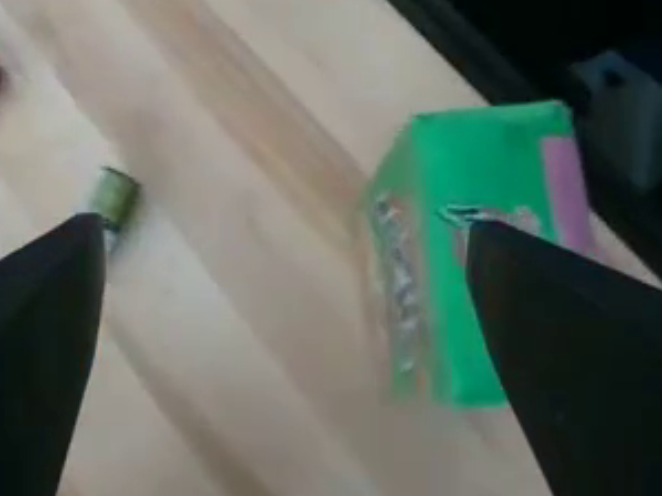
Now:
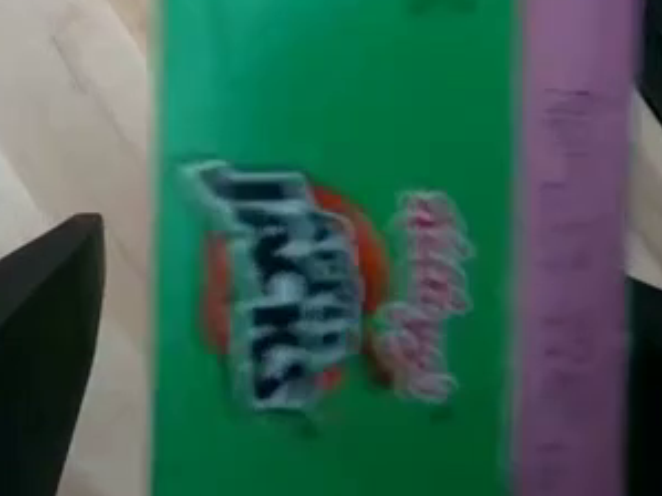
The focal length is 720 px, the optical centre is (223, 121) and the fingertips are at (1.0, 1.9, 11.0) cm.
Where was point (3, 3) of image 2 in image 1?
[210, 191]
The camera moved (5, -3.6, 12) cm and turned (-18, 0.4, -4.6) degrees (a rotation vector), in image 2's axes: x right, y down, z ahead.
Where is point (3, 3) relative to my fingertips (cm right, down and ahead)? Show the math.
Match in image 1: (210, 191)
Lens distortion: small
With the camera's turn undone = (210, 191) rotated by (18, -0.4, 4.6) degrees = (208, -39)
Parallax in x = 208 - 3 = 205 px
Pixels from centre = 208 - 223 = -15 px
Depth = (focal length × move right - pixels from centre × move ahead) / parallax = (720 × 5 - (-15) × 12) / 205 = (3600 - (-180)) / 205 = 3780 / 205 = 18.4 cm
Right of the camera = (x - centre x) × depth / focal length = (3 - 223) × 18.4 / 720 = -5.6 cm
Down from the camera = (y - centre y) × depth / focal length = (3 - 121) × 18.4 / 720 = -3.0 cm
Offset = (right, down, depth) - fingertips = (-5.6, -3.0, 18.4) - (1.0, 1.9, 11.0) = (-6.6, -4.9, 7.4) cm
Would the fingertips close on that exact spot? no
